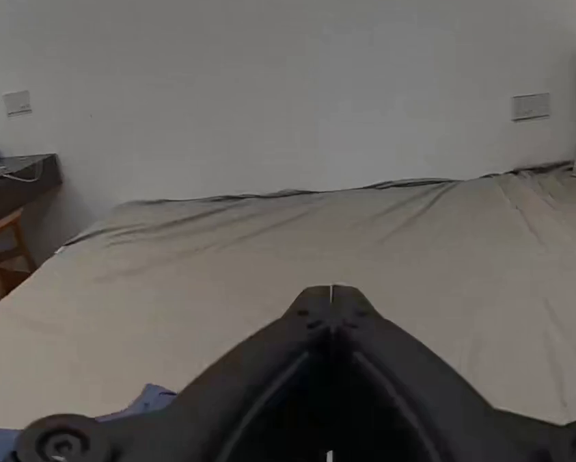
What's the z-distance of pixel (247, 42) from the camera? Measure in m. Reply in plain English.
=> It's 1.24 metres away.
distance camera pixel (510, 264)
Measure in m. Reply in plain English.
=> It's 0.84 metres away.
Of pixel (404, 213) and pixel (159, 184), which sits deeper in the scene? Reply in plain English.
=> It's pixel (159, 184).
Camera-wise, pixel (264, 85) or pixel (445, 235), which is closer? Reply in plain English.
=> Should be pixel (445, 235).
I'm checking: pixel (494, 145) further than 1.8 metres from the camera? Return a boolean.
=> False
